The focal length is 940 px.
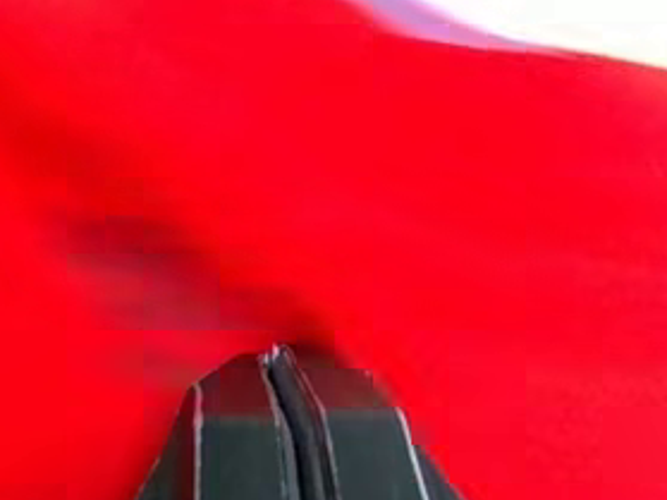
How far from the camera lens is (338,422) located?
73 mm

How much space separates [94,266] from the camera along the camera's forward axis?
0.102 m

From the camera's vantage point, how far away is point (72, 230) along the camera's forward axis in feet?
0.344

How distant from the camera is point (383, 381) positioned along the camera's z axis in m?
0.101

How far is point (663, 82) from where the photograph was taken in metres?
0.136

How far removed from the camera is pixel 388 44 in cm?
13.6

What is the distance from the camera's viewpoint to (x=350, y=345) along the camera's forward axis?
10.3 centimetres

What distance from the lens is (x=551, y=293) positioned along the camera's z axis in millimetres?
111

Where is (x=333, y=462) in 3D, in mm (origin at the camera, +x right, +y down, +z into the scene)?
(0, 15, 68)

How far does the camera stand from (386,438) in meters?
0.072

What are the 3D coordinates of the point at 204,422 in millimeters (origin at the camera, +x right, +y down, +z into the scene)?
(-10, 13, 72)
